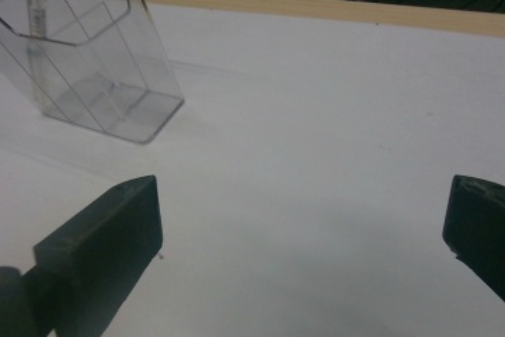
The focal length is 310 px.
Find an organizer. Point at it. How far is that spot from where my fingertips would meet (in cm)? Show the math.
Where the fingertips would meet: at (297, 185), depth ≈ 11.2 cm
Organizer: at (76, 49), depth ≈ 17.2 cm
Ahead = object depth - fingertip depth = 17.2 - 11.2 = 6.0 cm
Right of the fingertips ≈ -12.0 cm
Down from the fingertips ≈ -7.4 cm
Distance = sqrt(ahead^2 + right^2 + down^2) = sqrt(6.0^2 + (-12.0)^2 + (-7.4)^2) = 15.3 cm
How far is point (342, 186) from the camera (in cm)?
19.7
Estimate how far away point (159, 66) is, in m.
0.236
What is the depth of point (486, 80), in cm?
24.5
